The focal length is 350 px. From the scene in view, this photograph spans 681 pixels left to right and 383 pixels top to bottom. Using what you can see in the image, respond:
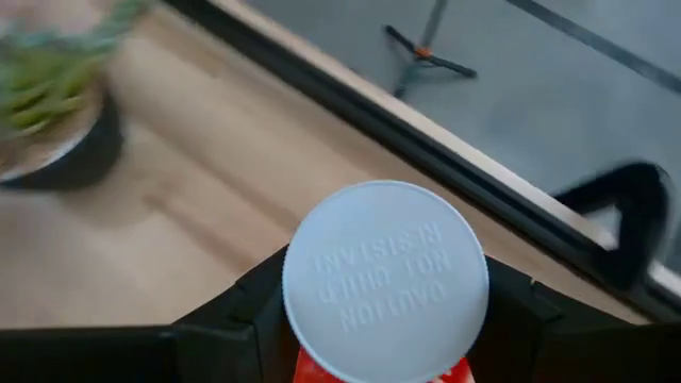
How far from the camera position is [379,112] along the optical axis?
0.860 feet

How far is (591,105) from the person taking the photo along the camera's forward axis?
1.303 metres

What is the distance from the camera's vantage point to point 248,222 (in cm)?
24.8

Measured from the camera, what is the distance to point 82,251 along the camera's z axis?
0.775 ft

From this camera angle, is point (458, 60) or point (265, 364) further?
point (458, 60)

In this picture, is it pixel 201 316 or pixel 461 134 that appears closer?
pixel 201 316

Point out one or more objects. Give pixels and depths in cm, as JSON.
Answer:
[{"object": "white cap", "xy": [385, 279], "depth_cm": 7.3}]

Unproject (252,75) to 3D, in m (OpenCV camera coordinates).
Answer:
(-0.079, -0.096, 0.285)

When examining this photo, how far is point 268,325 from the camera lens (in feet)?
0.215

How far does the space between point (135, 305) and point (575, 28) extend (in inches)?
70.15

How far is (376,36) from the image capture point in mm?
1358

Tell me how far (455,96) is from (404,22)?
0.381 metres

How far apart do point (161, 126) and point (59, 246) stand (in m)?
0.109

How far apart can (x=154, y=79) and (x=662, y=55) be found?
1881 mm

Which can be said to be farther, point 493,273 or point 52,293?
point 52,293

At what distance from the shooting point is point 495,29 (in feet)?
4.581

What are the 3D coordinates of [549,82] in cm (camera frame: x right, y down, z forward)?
(78.4, -42.2, 132.7)

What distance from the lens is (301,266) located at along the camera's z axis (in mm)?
74
